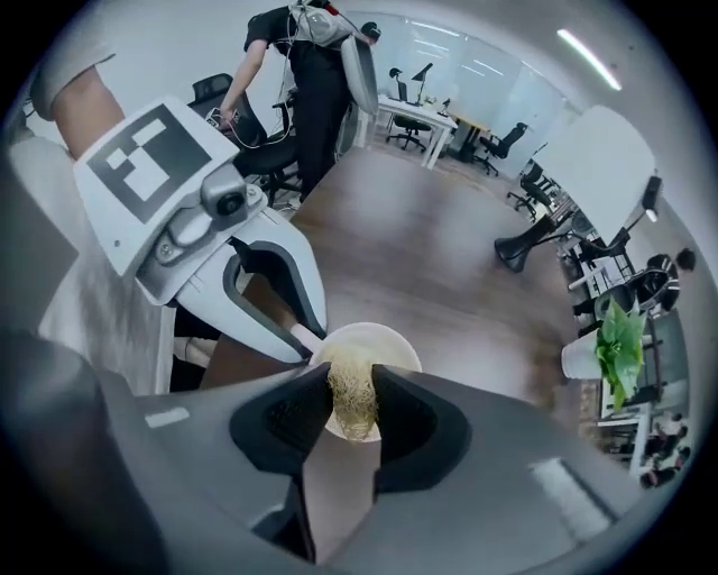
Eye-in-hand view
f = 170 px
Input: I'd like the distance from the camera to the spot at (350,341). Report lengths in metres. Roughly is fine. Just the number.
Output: 0.13
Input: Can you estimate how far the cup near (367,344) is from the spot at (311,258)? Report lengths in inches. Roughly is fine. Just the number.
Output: 3
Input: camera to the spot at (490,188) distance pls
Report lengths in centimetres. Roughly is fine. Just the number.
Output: 211
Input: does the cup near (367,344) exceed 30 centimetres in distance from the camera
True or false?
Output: False.
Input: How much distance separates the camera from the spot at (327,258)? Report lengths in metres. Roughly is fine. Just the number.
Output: 0.25
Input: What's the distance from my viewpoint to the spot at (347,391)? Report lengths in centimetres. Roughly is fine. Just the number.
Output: 10
